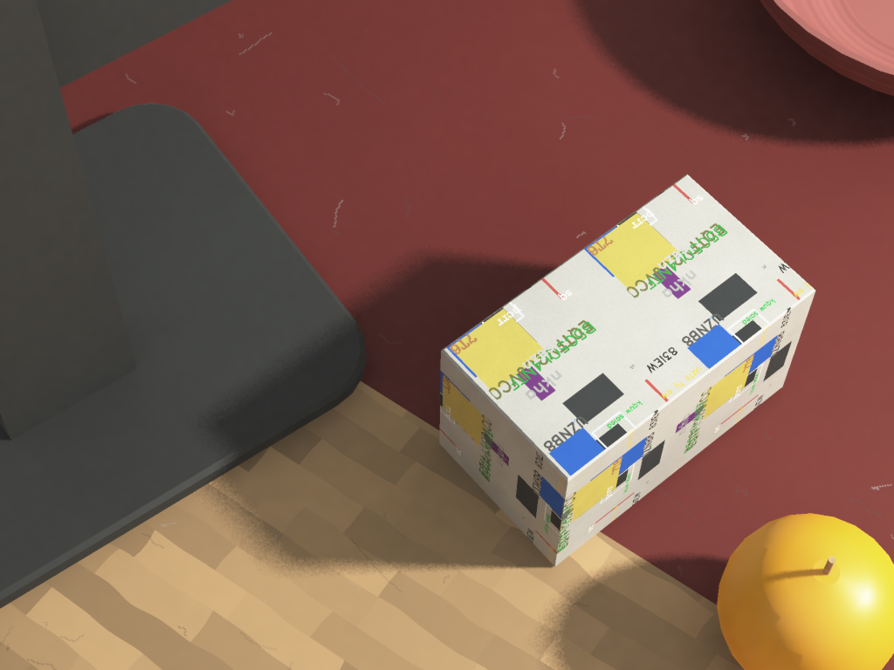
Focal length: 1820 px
What's the 3D distance the box seen at column 620, row 366 to pixel column 644, row 565? Use cm.
8.6 cm
i need the depth for the box seen at column 620, row 366
Use cm.
63.8 cm
Could you estimate how far pixel column 216, row 263 is from the camera? Use cm.
73.4 cm
